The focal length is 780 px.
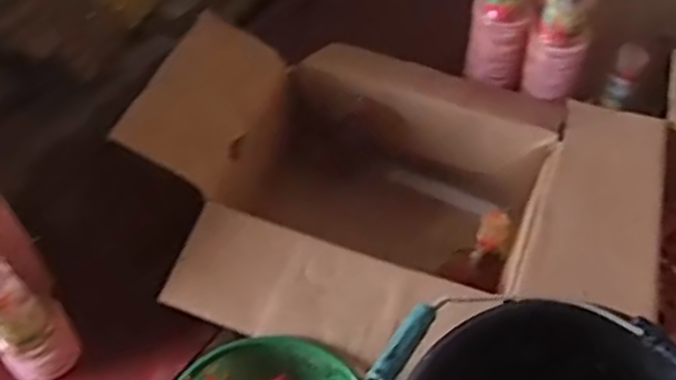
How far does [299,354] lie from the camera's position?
0.775 meters

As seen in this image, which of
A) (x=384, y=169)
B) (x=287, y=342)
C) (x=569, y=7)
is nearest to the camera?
(x=287, y=342)

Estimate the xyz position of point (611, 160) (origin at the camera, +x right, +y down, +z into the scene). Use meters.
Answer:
(0.292, -0.032, 0.823)

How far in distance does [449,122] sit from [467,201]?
10.5 centimetres

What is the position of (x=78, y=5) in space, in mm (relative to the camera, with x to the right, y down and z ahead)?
(-311, -221, 966)

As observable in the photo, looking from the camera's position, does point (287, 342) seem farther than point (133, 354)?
No

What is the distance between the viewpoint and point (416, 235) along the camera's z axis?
1.017 m

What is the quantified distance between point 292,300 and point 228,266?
8.2 cm

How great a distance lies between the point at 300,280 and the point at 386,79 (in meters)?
0.304

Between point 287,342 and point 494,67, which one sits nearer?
point 287,342

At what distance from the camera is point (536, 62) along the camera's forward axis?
0.975 metres

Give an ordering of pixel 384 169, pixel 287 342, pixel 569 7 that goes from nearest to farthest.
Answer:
1. pixel 287 342
2. pixel 569 7
3. pixel 384 169

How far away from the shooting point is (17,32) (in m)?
0.909

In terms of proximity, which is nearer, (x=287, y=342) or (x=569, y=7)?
(x=287, y=342)

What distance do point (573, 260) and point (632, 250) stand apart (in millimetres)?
60

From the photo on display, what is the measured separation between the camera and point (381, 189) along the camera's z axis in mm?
1003

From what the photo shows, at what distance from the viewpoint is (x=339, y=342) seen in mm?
758

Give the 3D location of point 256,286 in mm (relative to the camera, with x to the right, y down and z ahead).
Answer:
(-84, 101, 809)

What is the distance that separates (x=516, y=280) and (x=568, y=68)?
29.6cm

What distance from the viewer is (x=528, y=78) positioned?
1004 millimetres

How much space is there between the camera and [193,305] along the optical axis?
0.810 metres

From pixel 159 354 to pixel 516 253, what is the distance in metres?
0.423

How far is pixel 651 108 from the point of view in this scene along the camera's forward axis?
3.233ft
